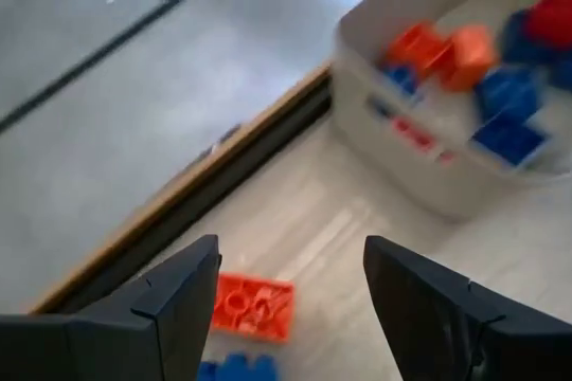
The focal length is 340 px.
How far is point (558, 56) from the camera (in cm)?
23.5
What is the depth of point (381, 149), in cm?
21.9
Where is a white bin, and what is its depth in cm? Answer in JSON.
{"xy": [453, 178], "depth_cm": 18.1}
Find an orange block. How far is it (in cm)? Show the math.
Position in the image: (470, 58)
Edge pixels: (469, 26), (469, 89)
Size in pixels = 89 - 26 = 63 px
Real size ≈ 4.3 cm
Depth = focal length × real size / size in pixels = 340 × 4.3 / 63 = 23.2 cm
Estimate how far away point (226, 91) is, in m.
1.31
